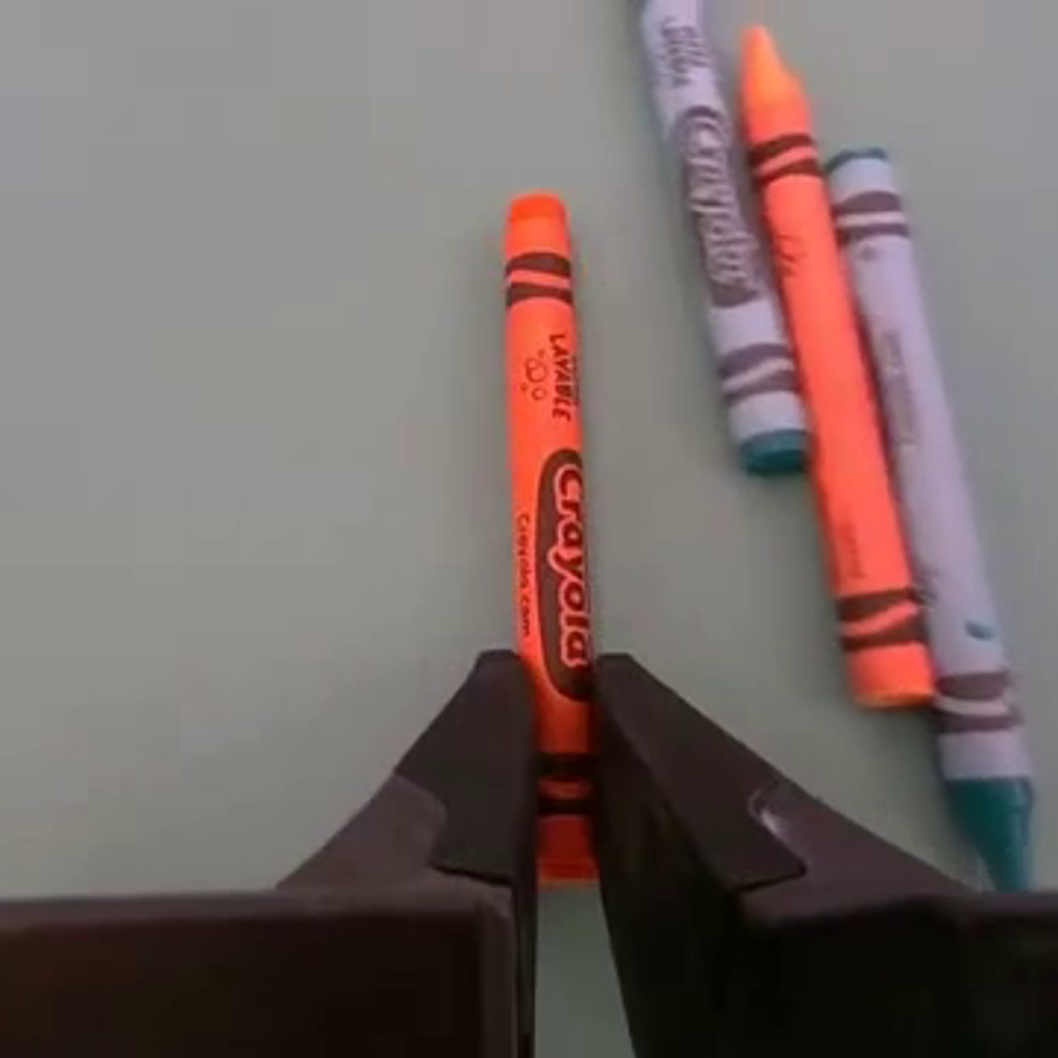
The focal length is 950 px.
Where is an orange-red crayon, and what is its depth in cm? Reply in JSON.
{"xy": [548, 498], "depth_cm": 10.6}
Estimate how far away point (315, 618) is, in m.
0.13
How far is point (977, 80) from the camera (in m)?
0.14
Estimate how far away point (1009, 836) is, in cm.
10.7
